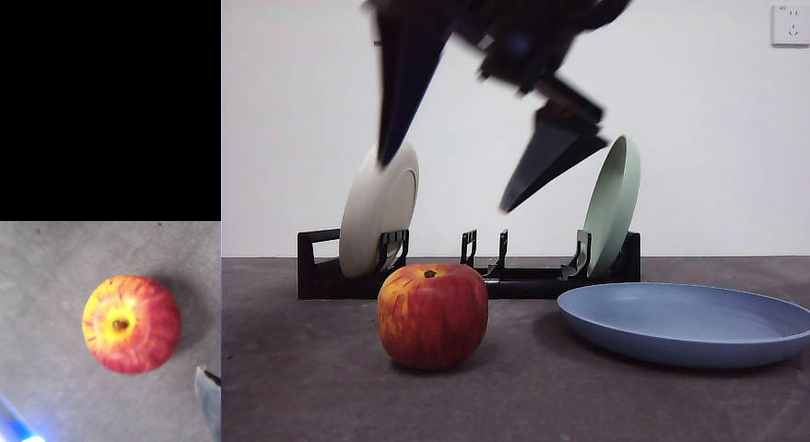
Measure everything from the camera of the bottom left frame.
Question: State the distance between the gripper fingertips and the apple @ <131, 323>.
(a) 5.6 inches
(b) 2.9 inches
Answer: b

